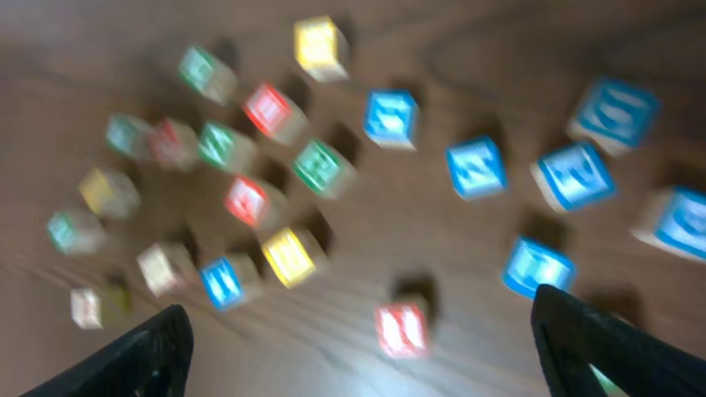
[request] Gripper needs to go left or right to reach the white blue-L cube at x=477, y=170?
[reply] right
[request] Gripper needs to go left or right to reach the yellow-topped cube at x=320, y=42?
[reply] left
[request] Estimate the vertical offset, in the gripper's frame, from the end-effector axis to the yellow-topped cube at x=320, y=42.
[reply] 6.5 cm up
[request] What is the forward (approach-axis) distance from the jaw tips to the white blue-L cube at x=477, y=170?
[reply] 14.1 cm
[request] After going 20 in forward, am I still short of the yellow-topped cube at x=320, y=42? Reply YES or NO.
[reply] NO
